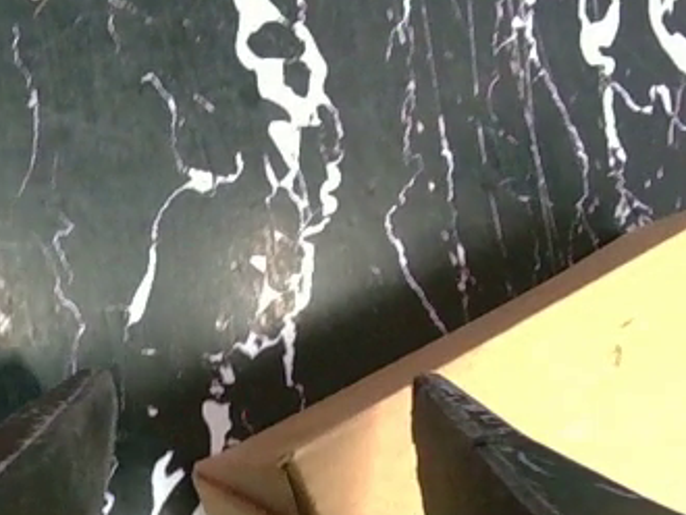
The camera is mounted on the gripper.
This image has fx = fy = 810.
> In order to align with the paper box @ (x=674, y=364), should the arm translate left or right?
Right.
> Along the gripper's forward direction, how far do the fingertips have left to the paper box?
0.035 meters.
